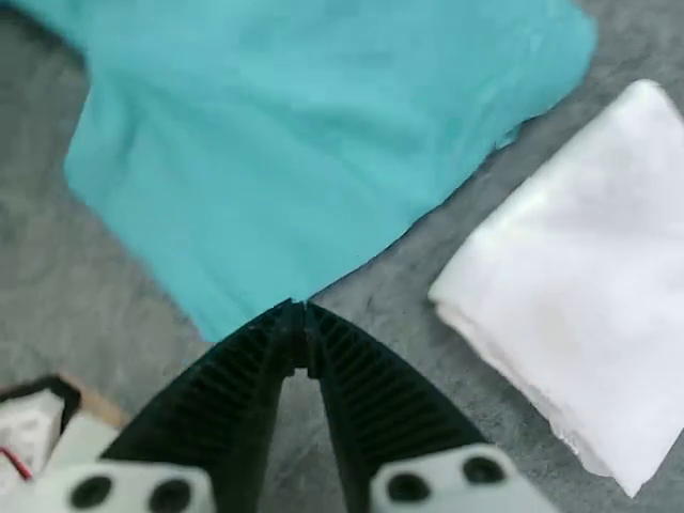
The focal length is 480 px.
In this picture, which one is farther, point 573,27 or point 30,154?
point 573,27

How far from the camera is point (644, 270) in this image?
236 mm

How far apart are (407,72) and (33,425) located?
0.704 ft

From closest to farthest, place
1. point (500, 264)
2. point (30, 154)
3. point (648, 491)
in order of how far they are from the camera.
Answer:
point (30, 154)
point (500, 264)
point (648, 491)

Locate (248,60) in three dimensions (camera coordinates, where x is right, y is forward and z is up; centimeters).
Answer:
(-3.5, 19.6, 7.6)

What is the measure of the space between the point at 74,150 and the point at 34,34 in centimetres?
4.4

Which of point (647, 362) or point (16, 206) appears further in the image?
point (647, 362)

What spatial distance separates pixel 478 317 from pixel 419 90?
0.102m

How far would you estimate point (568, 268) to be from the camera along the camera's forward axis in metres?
0.225

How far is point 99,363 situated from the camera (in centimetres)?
21.5

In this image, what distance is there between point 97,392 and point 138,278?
57 mm

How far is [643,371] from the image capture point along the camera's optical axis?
0.795 feet

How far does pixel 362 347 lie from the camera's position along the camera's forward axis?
0.370 ft

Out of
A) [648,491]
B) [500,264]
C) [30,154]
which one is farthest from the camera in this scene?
[648,491]

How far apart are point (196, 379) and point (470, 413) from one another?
0.640ft

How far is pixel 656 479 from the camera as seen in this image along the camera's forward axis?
0.292 metres

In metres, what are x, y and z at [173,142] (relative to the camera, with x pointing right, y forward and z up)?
(-0.066, 0.198, 0.044)

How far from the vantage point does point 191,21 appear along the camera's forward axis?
189 mm

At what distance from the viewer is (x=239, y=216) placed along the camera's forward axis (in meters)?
0.210

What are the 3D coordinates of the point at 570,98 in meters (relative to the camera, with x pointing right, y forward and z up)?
(0.108, 0.225, 0.070)

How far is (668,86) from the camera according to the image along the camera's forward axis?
232 mm

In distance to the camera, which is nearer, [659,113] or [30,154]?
[30,154]

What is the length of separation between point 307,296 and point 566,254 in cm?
12.1
